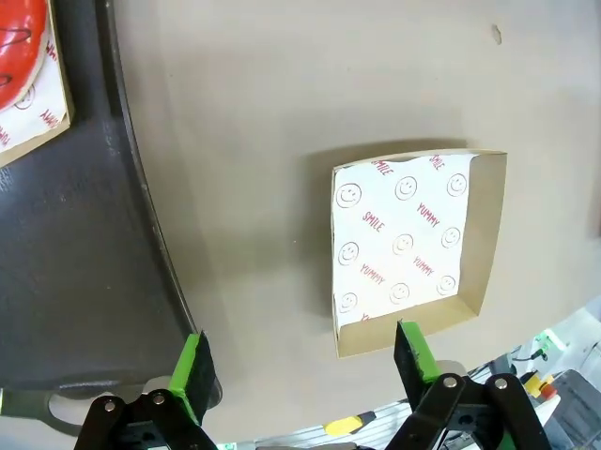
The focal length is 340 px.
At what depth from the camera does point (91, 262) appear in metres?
0.196

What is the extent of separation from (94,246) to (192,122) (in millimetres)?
102

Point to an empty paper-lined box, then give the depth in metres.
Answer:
[413,244], 0.247 metres

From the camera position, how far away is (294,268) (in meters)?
0.233

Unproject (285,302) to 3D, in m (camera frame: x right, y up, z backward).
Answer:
(-0.011, -0.053, -0.243)

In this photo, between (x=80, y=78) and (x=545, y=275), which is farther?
(x=545, y=275)

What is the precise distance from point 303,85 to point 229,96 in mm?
43

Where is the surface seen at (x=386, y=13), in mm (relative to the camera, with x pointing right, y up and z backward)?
(53, 134, -177)

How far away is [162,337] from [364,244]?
0.163 m

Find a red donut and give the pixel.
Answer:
[14, 38]

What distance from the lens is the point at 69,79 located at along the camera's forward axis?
0.492 ft

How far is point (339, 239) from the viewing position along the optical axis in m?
0.230

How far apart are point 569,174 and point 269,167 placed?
297mm

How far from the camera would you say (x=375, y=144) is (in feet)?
0.690

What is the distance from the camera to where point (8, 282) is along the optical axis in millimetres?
184

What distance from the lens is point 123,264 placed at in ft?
0.662

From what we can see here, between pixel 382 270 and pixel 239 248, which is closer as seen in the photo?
pixel 239 248

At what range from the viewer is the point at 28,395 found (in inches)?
8.85

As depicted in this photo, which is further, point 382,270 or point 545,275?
point 545,275
